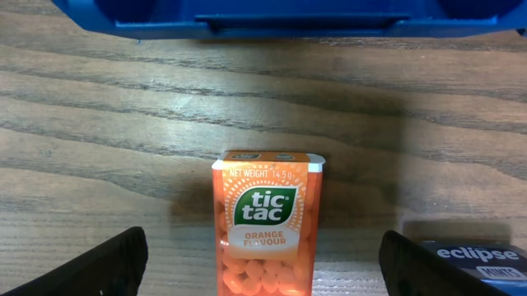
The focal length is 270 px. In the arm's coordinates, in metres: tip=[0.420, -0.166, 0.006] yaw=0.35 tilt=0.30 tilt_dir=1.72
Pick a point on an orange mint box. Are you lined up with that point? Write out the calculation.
Orange mint box: at (268, 182)
Where the gripper would land: (258, 246)
Gap right in the image ≈ 0.004 m
Gap up in the image ≈ 0.024 m
Image right, in the arm's axes = (cos(yaw), sin(yaw)) = (cos(0.35), sin(0.35)) = (0.939, 0.343)
Image up, in the arm's axes = (-sin(yaw), cos(yaw)) = (-0.343, 0.939)
Move = gap right × image right + gap up × image up = 0.004 × (0.939, 0.343) + 0.024 × (-0.343, 0.939) = (-0.004, 0.024) m
New position = tip + move = (0.420, -0.166) + (-0.004, 0.024) = (0.416, -0.142) m
Length of the move = √((-0.004)² + 0.024²) = 0.024 m
Lined up (within 0.02 m)? 0.024 ≥ 0.02, so no
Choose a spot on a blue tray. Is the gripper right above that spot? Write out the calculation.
Blue tray: at (450, 13)
Where the gripper would land: (258, 246)
Gap right in the image ≈ 0.061 m
Gap up in the image ≈ 0.080 m
Image right, in the arm's axes = (cos(yaw), sin(yaw)) = (cos(0.35), sin(0.35)) = (0.939, 0.343)
Image up, in the arm's axes = (-sin(yaw), cos(yaw)) = (-0.343, 0.939)
Move = gap right × image right + gap up × image up = 0.061 × (0.939, 0.343) + 0.080 × (-0.343, 0.939) = (0.030, 0.096) m
New position = tip + move = (0.420, -0.166) + (0.030, 0.096) = (0.450, -0.070) m
Length of the move = √(0.030² + 0.096²) = 0.101 m
Lined up (within 0.02 m)? 0.101 ≥ 0.02, so no
